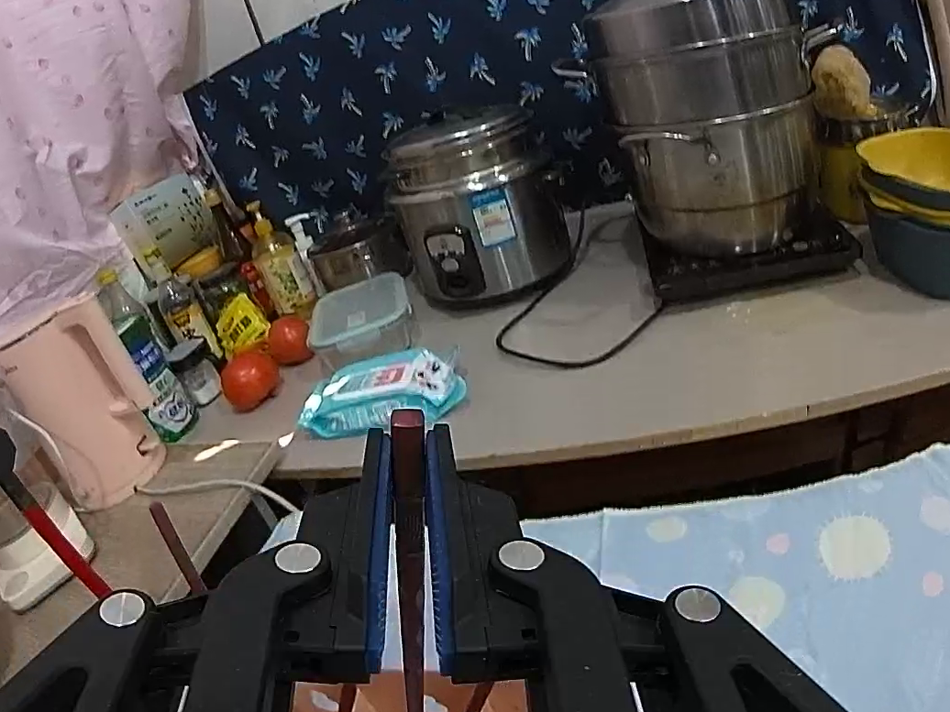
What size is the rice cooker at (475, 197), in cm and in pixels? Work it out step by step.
True size: about 26.3 cm
Endpoints: (446, 119), (512, 294)
Apparent size = sqrt((512 - 446)^2 + (294 - 119)^2) = 187 px
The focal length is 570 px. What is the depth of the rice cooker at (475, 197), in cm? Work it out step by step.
Depth = focal length * true size / apparent size = 570 * 26.3 / 187 = 80.2 cm
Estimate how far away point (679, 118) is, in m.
0.56
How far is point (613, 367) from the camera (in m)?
0.59
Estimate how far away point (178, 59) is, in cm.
107.3
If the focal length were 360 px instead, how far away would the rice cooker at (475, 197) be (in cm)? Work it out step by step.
Depth = focal length * true size / apparent size = 360 * 26.3 / 187 = 50.6 cm
